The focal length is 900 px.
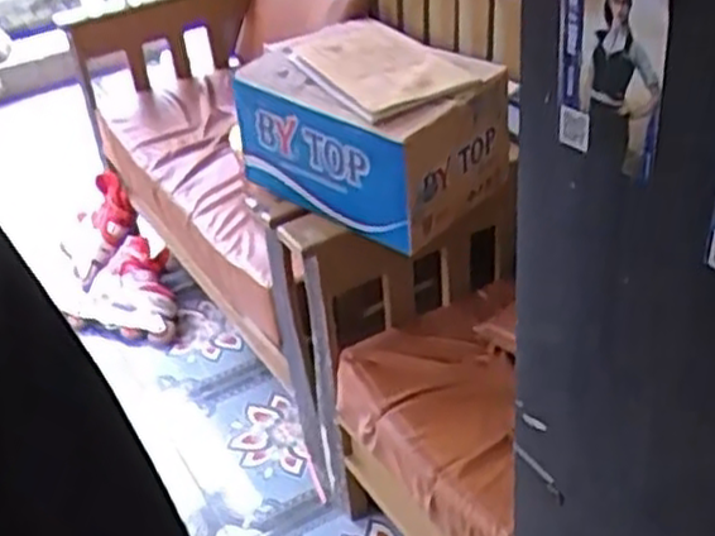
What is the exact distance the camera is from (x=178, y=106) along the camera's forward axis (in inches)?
97.23

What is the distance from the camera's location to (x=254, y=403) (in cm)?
201.4

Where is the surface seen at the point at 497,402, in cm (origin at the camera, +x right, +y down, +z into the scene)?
(20.2, 19.4, 130.2)

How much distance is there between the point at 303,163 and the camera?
53.97 inches

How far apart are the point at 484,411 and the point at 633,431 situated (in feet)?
2.662

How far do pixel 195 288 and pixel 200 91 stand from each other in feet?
1.924

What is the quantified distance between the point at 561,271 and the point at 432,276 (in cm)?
119.9

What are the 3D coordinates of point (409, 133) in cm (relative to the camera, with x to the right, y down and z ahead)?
(7.2, -18.4, 123.4)

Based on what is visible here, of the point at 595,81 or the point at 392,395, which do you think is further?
the point at 392,395

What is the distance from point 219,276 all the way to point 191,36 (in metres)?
1.063

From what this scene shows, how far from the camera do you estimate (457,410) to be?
4.359 feet

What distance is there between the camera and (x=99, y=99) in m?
2.590

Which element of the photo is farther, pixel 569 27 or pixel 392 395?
pixel 392 395

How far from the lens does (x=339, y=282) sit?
4.807 feet

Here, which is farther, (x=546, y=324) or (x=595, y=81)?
(x=546, y=324)

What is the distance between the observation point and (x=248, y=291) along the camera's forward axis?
1.771 m

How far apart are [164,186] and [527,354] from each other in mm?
1606

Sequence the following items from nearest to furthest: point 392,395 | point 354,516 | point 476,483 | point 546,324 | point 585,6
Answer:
point 585,6 < point 546,324 < point 476,483 < point 392,395 < point 354,516

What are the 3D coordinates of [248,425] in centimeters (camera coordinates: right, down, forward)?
(-24.1, 34.6, 197.9)

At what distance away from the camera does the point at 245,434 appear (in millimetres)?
1961

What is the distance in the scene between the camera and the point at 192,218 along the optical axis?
1.978 m

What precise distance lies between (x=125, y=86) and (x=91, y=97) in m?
0.128

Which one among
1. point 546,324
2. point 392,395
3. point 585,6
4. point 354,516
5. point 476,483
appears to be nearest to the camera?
point 585,6
